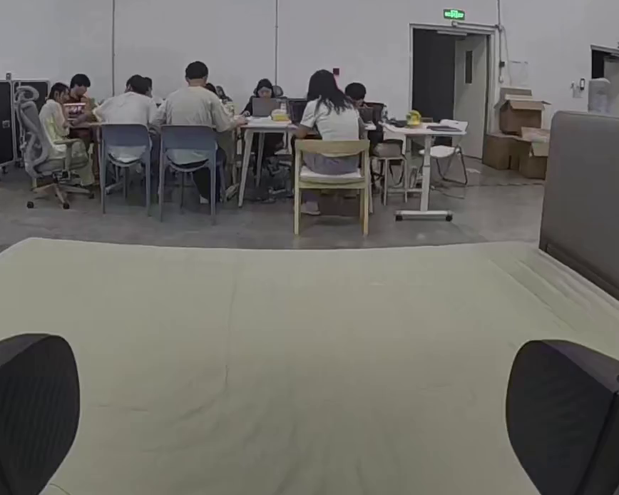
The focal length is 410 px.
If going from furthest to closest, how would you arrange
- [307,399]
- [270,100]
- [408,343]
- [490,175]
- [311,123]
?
[490,175] > [270,100] > [311,123] > [408,343] > [307,399]

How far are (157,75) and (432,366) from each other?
5.975 meters

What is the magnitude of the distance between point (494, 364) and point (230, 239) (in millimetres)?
2340

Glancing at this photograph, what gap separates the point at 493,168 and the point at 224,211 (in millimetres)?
4248

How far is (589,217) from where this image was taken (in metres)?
1.117

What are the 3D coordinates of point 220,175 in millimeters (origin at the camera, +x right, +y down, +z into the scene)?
(-778, -619, 3452)

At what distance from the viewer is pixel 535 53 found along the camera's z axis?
569.2 centimetres

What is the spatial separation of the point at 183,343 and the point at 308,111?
7.670 feet

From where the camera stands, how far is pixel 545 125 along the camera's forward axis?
241.95 inches

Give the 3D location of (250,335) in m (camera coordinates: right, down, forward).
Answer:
(-0.134, 0.209, 0.942)

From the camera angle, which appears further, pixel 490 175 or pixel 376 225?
pixel 490 175

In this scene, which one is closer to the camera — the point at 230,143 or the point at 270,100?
the point at 230,143

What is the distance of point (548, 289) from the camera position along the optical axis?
3.593ft

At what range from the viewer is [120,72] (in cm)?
537.6

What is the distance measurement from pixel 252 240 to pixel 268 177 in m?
1.986

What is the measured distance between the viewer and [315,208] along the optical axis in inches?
139.00

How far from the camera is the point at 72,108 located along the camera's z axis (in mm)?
3638

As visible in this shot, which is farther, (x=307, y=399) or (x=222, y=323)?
(x=222, y=323)

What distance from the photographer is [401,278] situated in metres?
1.229

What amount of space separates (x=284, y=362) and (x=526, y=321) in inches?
24.09

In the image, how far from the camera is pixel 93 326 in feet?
2.990

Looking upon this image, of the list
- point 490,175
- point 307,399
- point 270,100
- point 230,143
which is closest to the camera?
point 307,399

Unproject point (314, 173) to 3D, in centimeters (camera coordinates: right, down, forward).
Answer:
(4.1, -54.5, 297.7)
